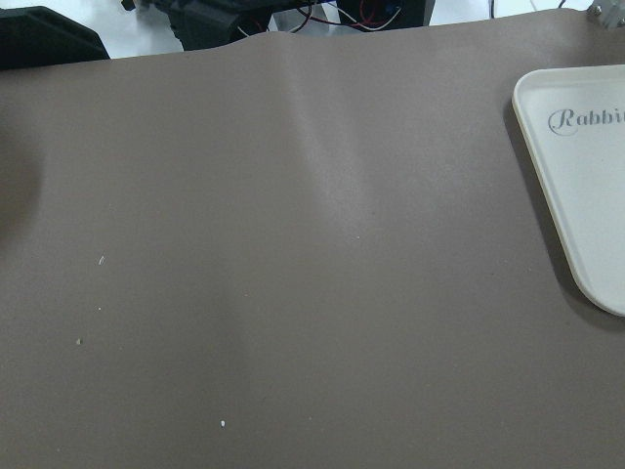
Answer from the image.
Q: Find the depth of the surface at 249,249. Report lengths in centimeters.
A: 33.7
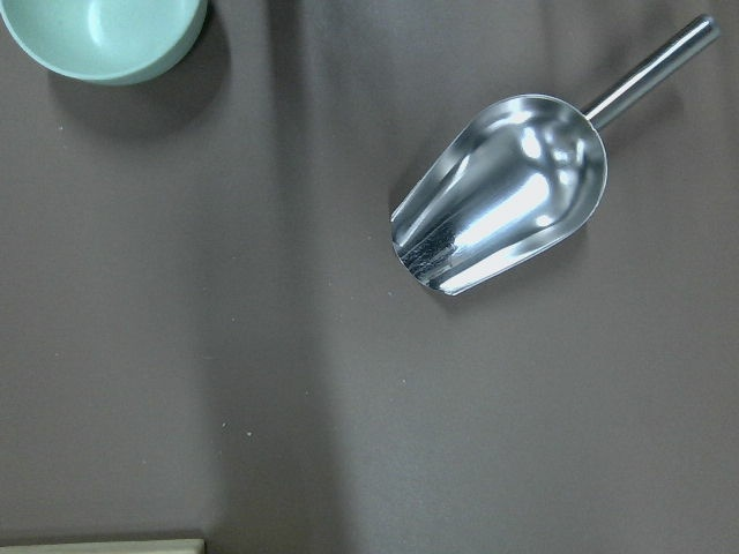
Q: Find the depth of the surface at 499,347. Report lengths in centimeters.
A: 37.9
